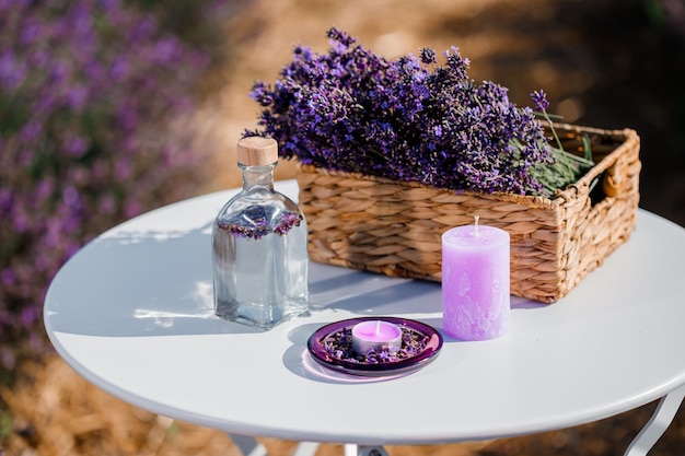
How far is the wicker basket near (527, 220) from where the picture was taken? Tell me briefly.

The camera is separated from the wicker basket near (527, 220) by 125 cm.

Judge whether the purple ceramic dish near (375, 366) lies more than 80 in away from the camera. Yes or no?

No

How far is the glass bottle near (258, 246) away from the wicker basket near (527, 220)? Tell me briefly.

Between the glass bottle near (258, 246) and the wicker basket near (527, 220), the distance is 23 cm.

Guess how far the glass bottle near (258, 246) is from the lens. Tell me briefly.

The glass bottle near (258, 246) appears at a camera distance of 123 cm.

